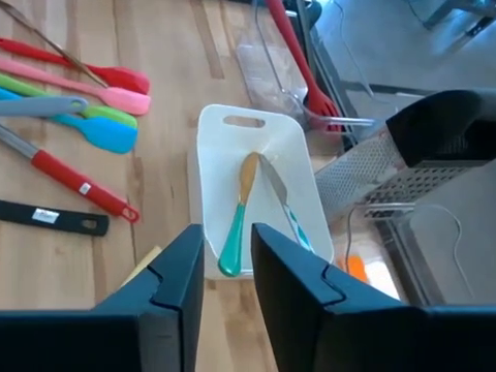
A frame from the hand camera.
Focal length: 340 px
Q1. Tap the small white label located at <45, 216> on its right side, camera view. Does the small white label located at <45, 216> end up farther or closer, relative to the red utensil located at <124, 78>?
A1. farther

Q2. Would swinging the camera left bring the red utensil located at <124, 78> closer to the middle of the image?
A2. yes

